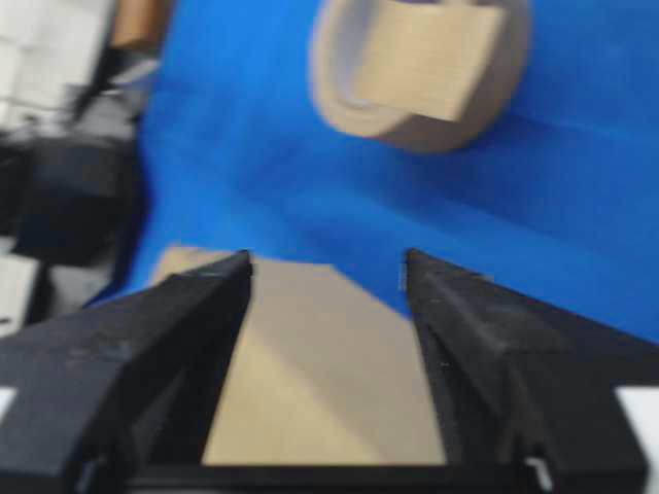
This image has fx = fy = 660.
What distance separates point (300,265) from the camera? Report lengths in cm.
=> 34.9 cm
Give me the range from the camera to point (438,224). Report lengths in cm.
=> 32.4 cm
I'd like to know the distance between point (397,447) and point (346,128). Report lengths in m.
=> 0.170 m
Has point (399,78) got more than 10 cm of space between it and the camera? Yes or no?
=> yes
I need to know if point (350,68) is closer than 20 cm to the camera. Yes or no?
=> no
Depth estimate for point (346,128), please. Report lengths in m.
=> 0.315 m
